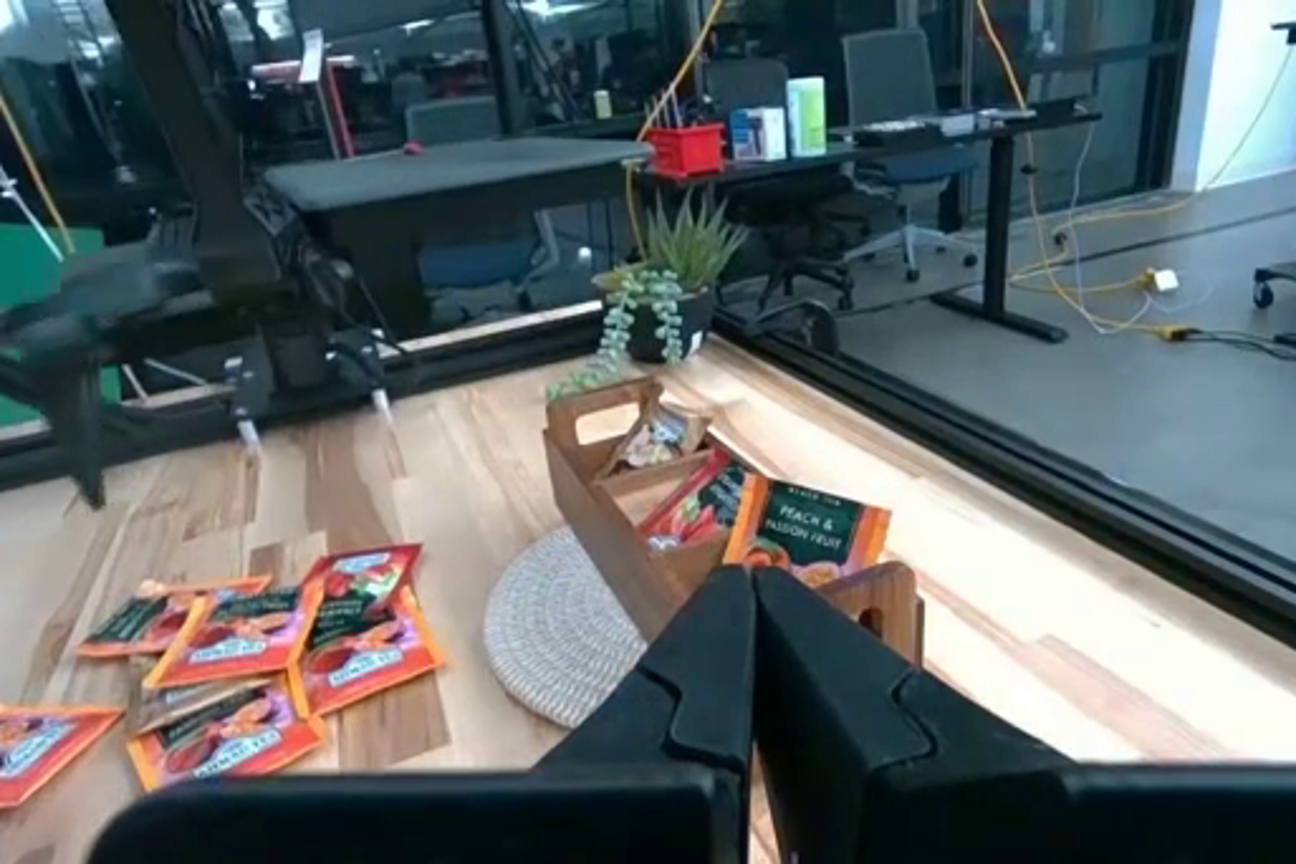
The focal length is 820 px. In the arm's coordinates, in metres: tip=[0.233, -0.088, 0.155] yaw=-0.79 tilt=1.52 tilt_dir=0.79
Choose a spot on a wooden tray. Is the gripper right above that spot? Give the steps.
Wooden tray: at (653, 577)
Going straight down, the gripper lands: below the picture
Offset right in the picture ≈ -0.039 m
Offset up in the picture ≈ 0.196 m
Picture right, in the arm's axes = (cos(yaw), sin(yaw)) = (cos(-0.79), sin(-0.79)) = (0.704, -0.710)
Picture up, in the arm's axes = (-sin(yaw), cos(yaw)) = (0.710, 0.704)
Move = offset right × picture right + offset up × picture up = -0.039 × (0.704, -0.710) + 0.196 × (0.710, 0.704) = (0.112, 0.166) m
Target = tip + move = (0.233, -0.088) + (0.112, 0.166) = (0.345, 0.078) m
Length of the move = √(0.112² + 0.166²) = 0.200 m
Lined up (within 0.02 m)? 0.200 ≥ 0.02, so no
